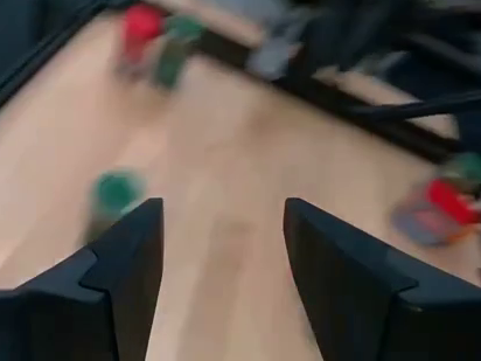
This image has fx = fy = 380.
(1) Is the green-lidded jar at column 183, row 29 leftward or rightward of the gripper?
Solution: Left.
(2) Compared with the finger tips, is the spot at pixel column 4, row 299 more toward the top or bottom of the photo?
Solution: Bottom.
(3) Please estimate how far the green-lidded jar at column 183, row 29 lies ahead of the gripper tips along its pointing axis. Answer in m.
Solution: 0.434 m.
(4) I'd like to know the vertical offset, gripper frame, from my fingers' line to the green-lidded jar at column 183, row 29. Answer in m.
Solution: Up: 0.040 m.
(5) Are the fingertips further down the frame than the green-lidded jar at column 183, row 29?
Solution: Yes.
